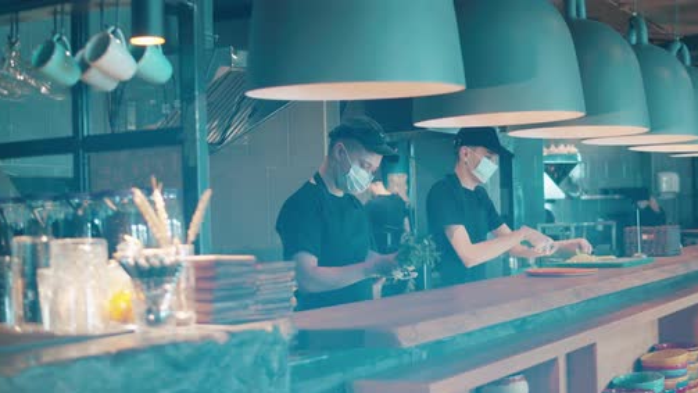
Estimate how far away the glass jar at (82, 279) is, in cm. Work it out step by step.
Edge pixels: (79, 238), (78, 333)
Actual size ≈ 18.8 cm
Apparent size = sqrt((79 - 78)^2 + (333 - 238)^2) = 95 px
Focal length ≈ 970 px
Distance = focal length * actual size / apparent size = 970 * 18.8 / 95 = 192.0 cm
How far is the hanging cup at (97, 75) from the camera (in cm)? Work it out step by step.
Edge pixels: (76, 54), (114, 90)
Actual size ≈ 18.0 cm
Apparent size = sqrt((114 - 76)^2 + (90 - 54)^2) = 52 px
Distance = focal length * actual size / apparent size = 970 * 18.0 / 52 = 335.8 cm
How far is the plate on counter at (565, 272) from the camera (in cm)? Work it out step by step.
Edge pixels: (525, 271), (597, 271)
Actual size ≈ 29.8 cm
Apparent size = 597 - 525 = 72 px
Distance = focal length * actual size / apparent size = 970 * 29.8 / 72 = 401.5 cm
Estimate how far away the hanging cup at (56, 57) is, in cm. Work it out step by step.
Edge pixels: (45, 39), (68, 87)
Actual size ≈ 18.4 cm
Apparent size = sqrt((68 - 45)^2 + (87 - 39)^2) = 53 px
Distance = focal length * actual size / apparent size = 970 * 18.4 / 53 = 336.8 cm
